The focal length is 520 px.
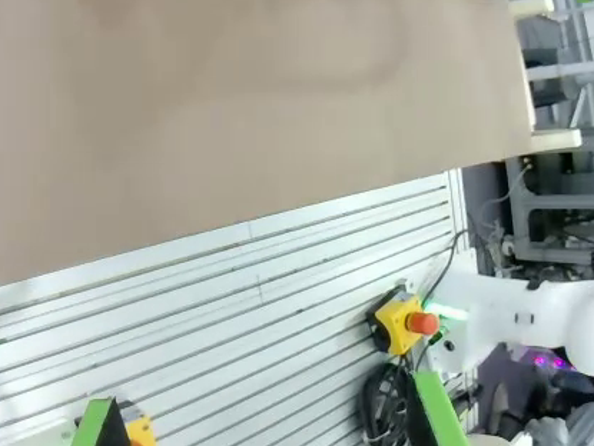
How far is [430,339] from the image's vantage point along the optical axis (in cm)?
88.9

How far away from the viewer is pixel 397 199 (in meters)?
0.89

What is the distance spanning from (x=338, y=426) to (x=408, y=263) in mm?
310

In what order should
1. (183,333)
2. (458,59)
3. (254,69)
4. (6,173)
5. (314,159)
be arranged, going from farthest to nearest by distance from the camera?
(458,59)
(183,333)
(314,159)
(254,69)
(6,173)

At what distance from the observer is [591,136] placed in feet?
7.41

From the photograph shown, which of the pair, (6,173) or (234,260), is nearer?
(6,173)

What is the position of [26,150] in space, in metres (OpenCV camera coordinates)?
(-0.216, -0.060, 0.376)

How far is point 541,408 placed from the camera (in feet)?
9.89

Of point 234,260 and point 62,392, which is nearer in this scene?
point 62,392

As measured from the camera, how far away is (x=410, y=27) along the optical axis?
0.70 m

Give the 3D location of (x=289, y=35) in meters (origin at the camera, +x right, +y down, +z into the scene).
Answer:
(-0.006, -0.209, 0.553)

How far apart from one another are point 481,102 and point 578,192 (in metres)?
2.02

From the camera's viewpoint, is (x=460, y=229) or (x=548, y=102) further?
(x=548, y=102)

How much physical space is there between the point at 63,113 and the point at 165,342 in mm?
324

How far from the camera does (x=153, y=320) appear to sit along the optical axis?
1.978 feet

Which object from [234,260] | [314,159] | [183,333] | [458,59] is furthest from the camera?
[458,59]

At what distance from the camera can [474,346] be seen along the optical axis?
2.860ft

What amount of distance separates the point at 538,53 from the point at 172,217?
2685 millimetres

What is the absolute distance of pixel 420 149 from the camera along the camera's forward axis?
0.71 meters

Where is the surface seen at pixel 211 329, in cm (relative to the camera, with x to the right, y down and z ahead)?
(-11.0, 13.7, 65.4)

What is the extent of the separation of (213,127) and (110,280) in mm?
220

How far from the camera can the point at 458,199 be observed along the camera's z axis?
1.02 m

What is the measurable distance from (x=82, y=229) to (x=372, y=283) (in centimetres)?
54.8
